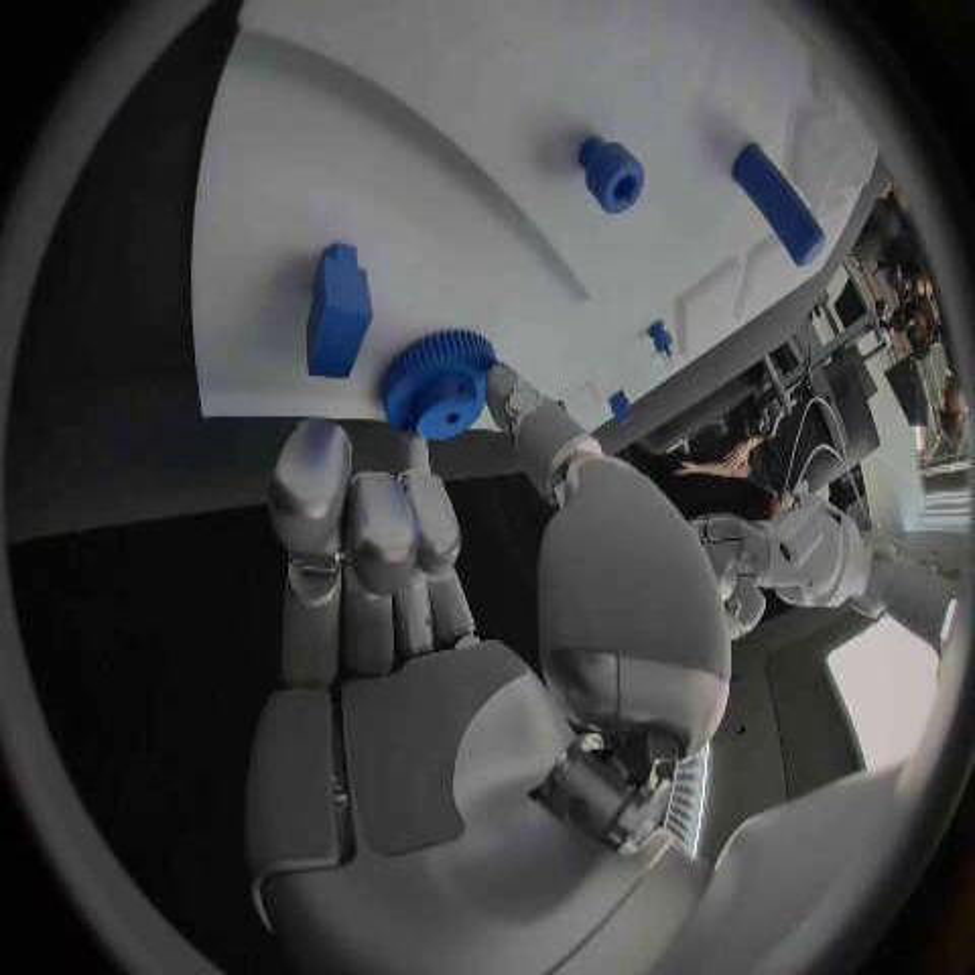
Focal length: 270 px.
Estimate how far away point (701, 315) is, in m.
0.153
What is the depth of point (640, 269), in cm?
10.9
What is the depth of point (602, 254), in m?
0.097
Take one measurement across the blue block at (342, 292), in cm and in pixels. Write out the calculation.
True span ≈ 3.2 cm
Endpoints: (332, 377), (349, 246)
Span in pixels = √((349 − 332)² + (377 − 246)²) = 132 px
